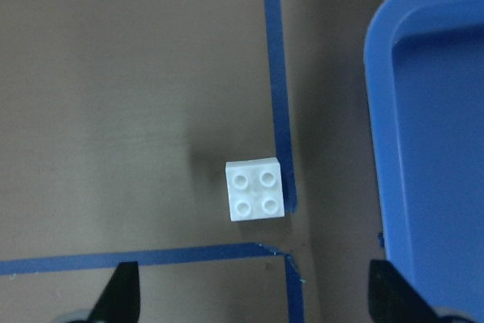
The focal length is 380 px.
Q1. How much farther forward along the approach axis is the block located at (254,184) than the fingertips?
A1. approx. 61 mm

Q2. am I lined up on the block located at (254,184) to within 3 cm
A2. yes

